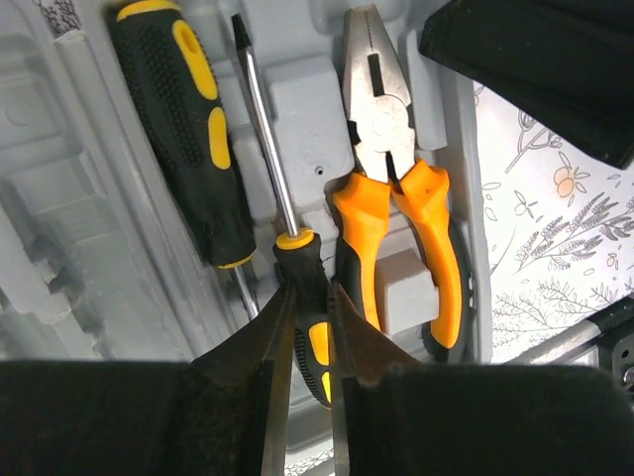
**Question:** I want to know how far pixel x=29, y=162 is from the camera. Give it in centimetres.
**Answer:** 11.9 cm.

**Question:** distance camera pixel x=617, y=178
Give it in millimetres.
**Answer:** That's 207 mm.

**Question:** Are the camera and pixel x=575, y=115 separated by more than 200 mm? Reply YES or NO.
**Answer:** NO

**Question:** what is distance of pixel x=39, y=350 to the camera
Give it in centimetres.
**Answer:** The depth is 13.5 cm.

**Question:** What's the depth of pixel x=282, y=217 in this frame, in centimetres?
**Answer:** The depth is 13.6 cm.

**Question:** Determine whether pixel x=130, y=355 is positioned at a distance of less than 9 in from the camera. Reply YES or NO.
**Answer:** YES

